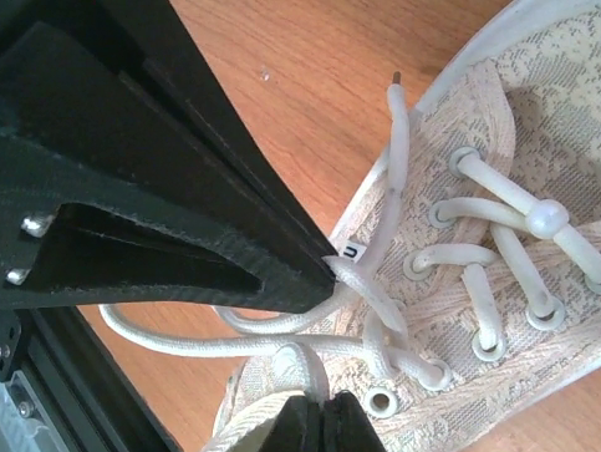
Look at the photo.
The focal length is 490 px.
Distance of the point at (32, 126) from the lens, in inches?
Estimated at 2.5in.
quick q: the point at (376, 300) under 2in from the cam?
No.
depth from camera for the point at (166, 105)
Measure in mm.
I'd estimate 91mm.
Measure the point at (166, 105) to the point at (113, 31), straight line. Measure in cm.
Best guess: 1.4cm.
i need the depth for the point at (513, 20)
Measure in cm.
Approximately 12.8cm.
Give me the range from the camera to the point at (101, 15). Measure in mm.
It's about 82mm away.
